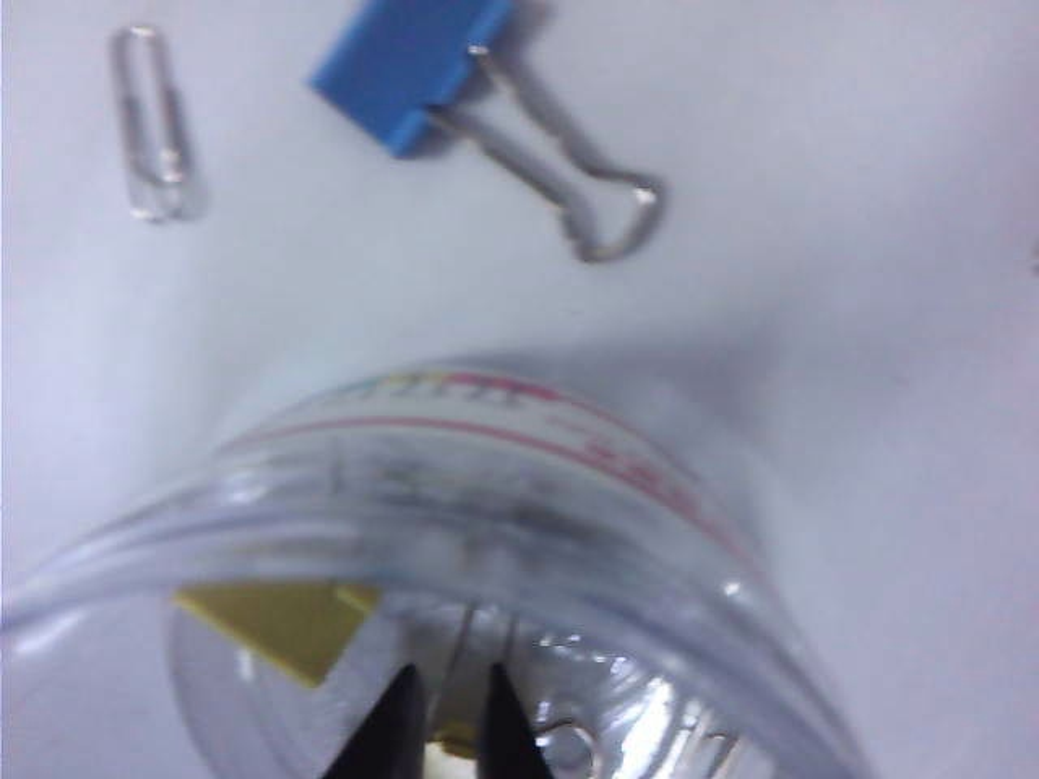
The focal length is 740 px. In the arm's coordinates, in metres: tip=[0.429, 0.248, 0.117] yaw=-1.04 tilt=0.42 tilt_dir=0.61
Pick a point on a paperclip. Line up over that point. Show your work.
Paperclip: pixel (156, 161)
Spot straight below the gripper: (480, 600)
Offset right in the picture ≈ -0.048 m
Offset up in the picture ≈ 0.068 m
Picture right, in the arm's axes = (cos(yaw), sin(yaw)) = (cos(-1.04), sin(-1.04)) = (0.506, -0.862)
Picture up, in the arm's axes = (-sin(yaw), cos(yaw)) = (0.862, 0.506)
Move = offset right × picture right + offset up × picture up = -0.048 × (0.506, -0.862) + 0.068 × (0.862, 0.506) = (0.034, 0.076) m
New position = tip + move = (0.429, 0.248) + (0.034, 0.076) = (0.463, 0.324) m
Distance to move = √(0.034² + 0.076²) = 0.083 m
Lined up already (within 0.02 m)? 0.083 ≥ 0.02, so no
